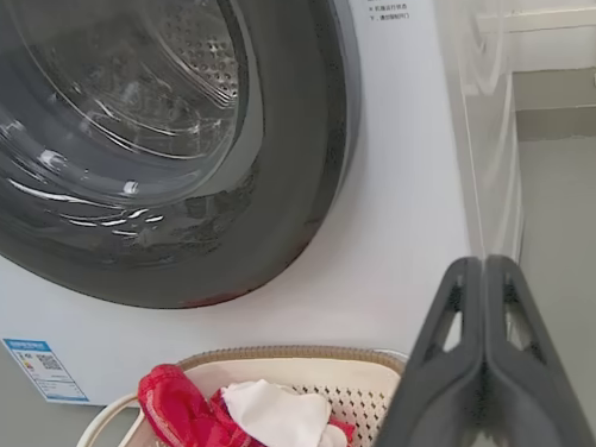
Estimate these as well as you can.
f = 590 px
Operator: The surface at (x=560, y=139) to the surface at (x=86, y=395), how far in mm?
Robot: Approximately 1014mm
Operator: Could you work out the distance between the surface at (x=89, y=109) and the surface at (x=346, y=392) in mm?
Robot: Approximately 386mm
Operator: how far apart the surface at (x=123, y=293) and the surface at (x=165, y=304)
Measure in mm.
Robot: Approximately 47mm
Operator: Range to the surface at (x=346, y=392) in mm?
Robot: Approximately 638mm
